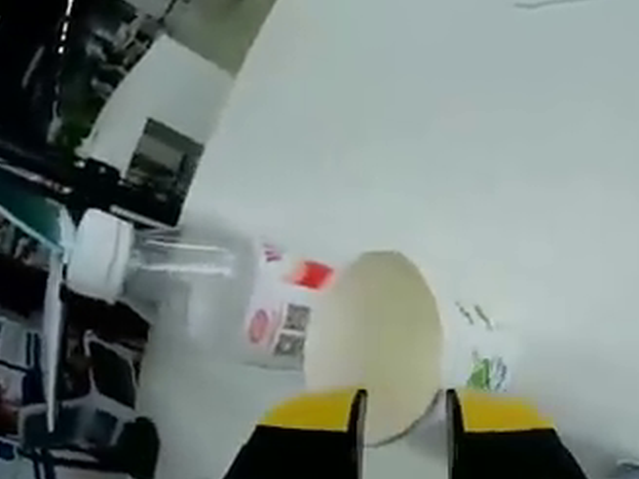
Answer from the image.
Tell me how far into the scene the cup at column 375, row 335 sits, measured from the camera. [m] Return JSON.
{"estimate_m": 0.151}

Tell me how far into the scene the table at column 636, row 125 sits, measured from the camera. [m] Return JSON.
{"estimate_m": 0.156}

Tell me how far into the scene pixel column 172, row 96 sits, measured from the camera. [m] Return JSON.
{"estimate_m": 1.822}

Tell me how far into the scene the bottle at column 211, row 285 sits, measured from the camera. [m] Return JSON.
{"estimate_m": 0.153}

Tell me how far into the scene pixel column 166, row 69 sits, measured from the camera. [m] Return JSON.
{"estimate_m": 1.774}

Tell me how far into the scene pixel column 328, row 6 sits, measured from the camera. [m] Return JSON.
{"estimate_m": 0.449}

